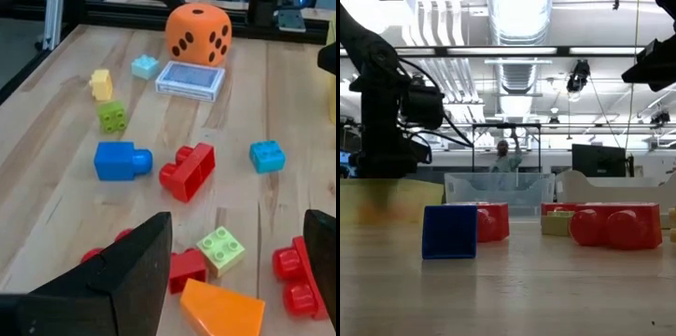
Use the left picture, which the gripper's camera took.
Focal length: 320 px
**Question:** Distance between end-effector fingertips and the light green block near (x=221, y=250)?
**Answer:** around 17.9 centimetres

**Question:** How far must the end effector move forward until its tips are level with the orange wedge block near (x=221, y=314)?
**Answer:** around 8.6 centimetres

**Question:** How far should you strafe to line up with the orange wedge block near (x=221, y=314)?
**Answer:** 0.5 centimetres left

